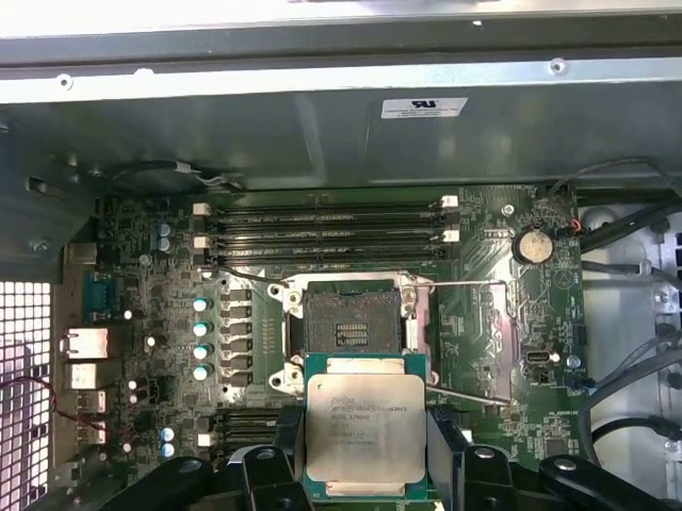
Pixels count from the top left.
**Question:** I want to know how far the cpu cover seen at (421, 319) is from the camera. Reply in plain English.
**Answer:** The estimated depth of the cpu cover seen at (421, 319) from the camera is 25cm.

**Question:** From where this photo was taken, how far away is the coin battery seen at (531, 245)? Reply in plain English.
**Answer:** Along the camera's viewing axis, the coin battery seen at (531, 245) is 26cm out.

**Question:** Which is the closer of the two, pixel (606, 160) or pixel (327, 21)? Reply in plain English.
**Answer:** Between pixel (327, 21) and pixel (606, 160), the nearer to the camera turns out to be pixel (327, 21).

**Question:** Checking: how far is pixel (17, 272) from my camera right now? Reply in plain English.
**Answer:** In camera coordinates, pixel (17, 272) has a depth of 21cm.

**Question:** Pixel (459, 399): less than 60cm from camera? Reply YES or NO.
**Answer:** YES

